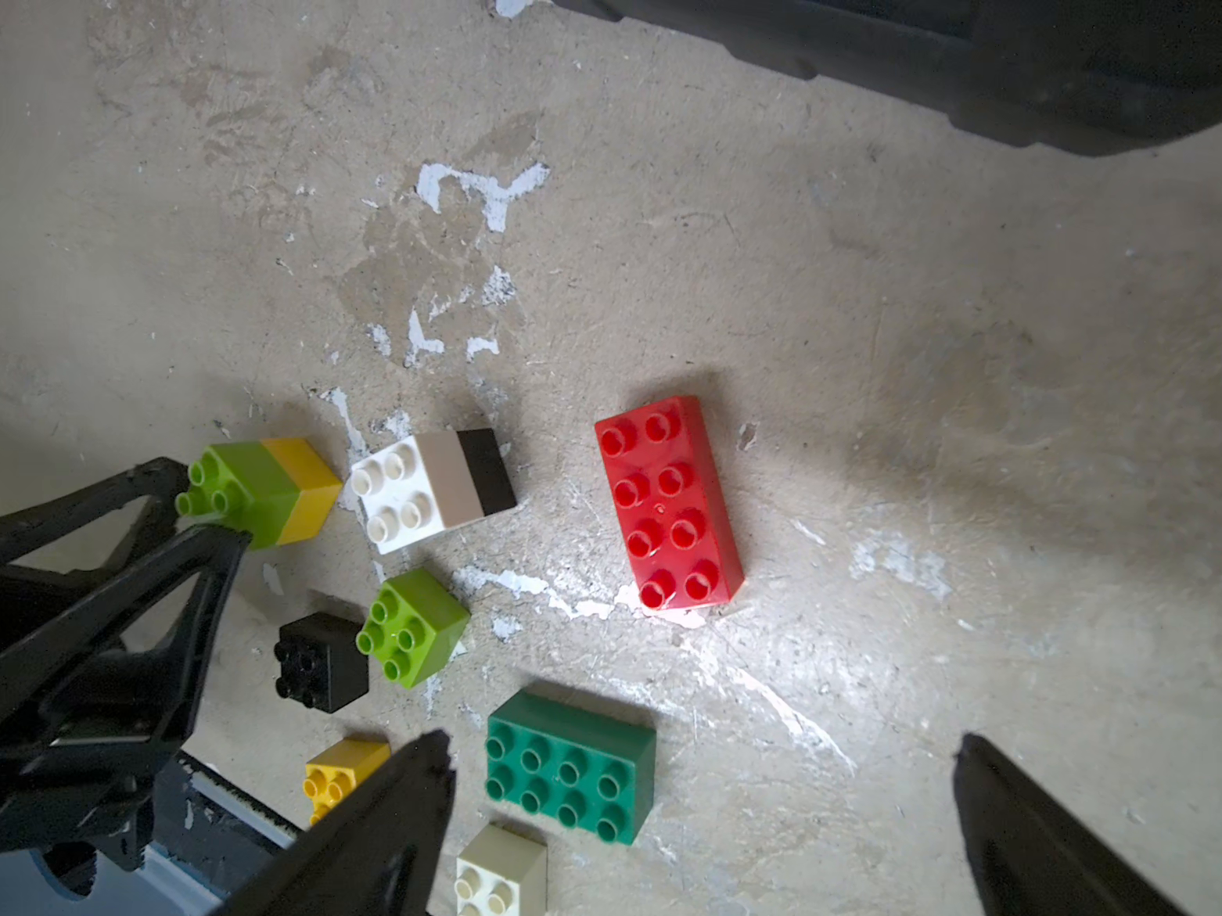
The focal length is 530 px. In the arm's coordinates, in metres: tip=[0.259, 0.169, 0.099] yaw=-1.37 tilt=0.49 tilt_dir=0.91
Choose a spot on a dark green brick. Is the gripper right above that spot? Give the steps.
Dark green brick: at (566, 760)
Where the gripper would land: (782, 600)
Offset right in the picture ~ -0.073 m
Offset up in the picture ~ -0.058 m
Picture right, in the arm's axes = (cos(yaw), sin(yaw)) = (cos(-1.37), sin(-1.37)) = (0.199, -0.980)
Picture up, in the arm's axes = (-sin(yaw), cos(yaw)) = (0.980, 0.199)
Move = offset right * picture right + offset up * picture up = -0.073 * (0.199, -0.980) + (-0.058) * (0.980, 0.199) = (-0.071, 0.060) m
Goal = tip + move = (0.259, 0.169) + (-0.071, 0.060) = (0.188, 0.229) m
Length of the move = sqrt((-0.071)**2 + 0.060**2) = 0.093 m
Lined up (within 0.02 m)? 0.093 >= 0.02, so no
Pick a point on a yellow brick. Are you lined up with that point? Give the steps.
Yellow brick: at (316, 483)
Where the gripper would land: (782, 600)
Offset right in the picture ~ -0.204 m
Offset up in the picture ~ 0.028 m
Picture right, in the arm's axes = (cos(yaw), sin(yaw)) = (cos(-1.37), sin(-1.37)) = (0.199, -0.980)
Picture up, in the arm's axes = (-sin(yaw), cos(yaw)) = (0.980, 0.199)
Move = offset right * picture right + offset up * picture up = -0.204 * (0.199, -0.980) + 0.028 * (0.980, 0.199) = (-0.013, 0.205) m
Goal = tip + move = (0.259, 0.169) + (-0.013, 0.205) = (0.246, 0.374) m
Length of the move = sqrt((-0.013)**2 + 0.205**2) = 0.205 m
Lined up (within 0.02 m)? 0.205 >= 0.02, so no
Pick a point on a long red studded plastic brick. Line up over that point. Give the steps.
Long red studded plastic brick: at (655, 444)
Where the gripper would land: (782, 600)
Offset right in the picture ~ -0.038 m
Offset up in the picture ~ 0.050 m
Picture right, in the arm's axes = (cos(yaw), sin(yaw)) = (cos(-1.37), sin(-1.37)) = (0.199, -0.980)
Picture up, in the arm's axes = (-sin(yaw), cos(yaw)) = (0.980, 0.199)
Move = offset right * picture right + offset up * picture up = -0.038 * (0.199, -0.980) + 0.050 * (0.980, 0.199) = (0.041, 0.047) m
Goal = tip + move = (0.259, 0.169) + (0.041, 0.047) = (0.300, 0.216) m
Length of the move = sqrt(0.041**2 + 0.047**2) = 0.062 m
Lined up to begin with (within 0.02 m)? 0.062 >= 0.02, so no
